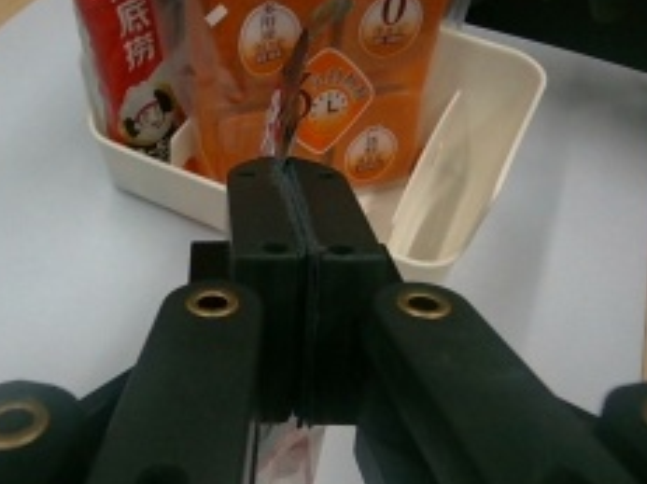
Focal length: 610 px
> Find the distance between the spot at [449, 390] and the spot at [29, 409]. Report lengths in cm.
4.3
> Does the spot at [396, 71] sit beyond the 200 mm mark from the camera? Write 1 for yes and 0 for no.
1
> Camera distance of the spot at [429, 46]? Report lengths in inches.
13.4
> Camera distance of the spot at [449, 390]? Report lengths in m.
0.064
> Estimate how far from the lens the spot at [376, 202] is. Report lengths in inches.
15.4
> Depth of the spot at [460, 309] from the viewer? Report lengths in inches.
3.2
